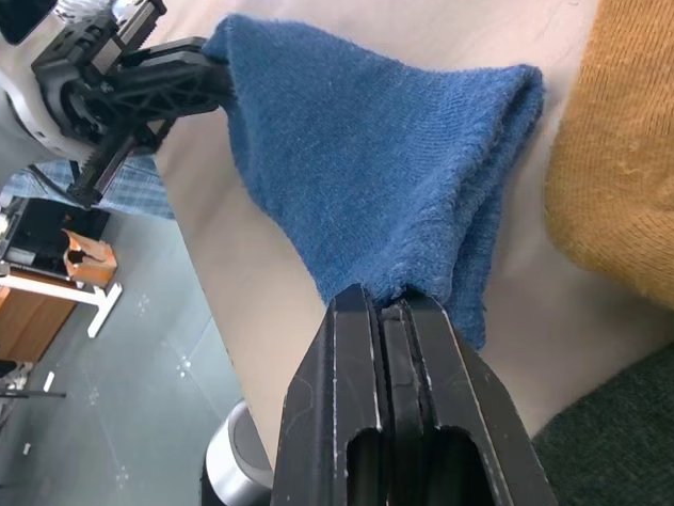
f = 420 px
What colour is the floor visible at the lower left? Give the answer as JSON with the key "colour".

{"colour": "grey"}

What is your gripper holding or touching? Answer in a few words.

A folded blue knit cloth item

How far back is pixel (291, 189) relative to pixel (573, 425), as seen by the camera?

About 5.9 centimetres

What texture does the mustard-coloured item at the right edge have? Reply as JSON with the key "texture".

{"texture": "ribbed knit"}

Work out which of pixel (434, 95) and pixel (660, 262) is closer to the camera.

Pixel (660, 262)

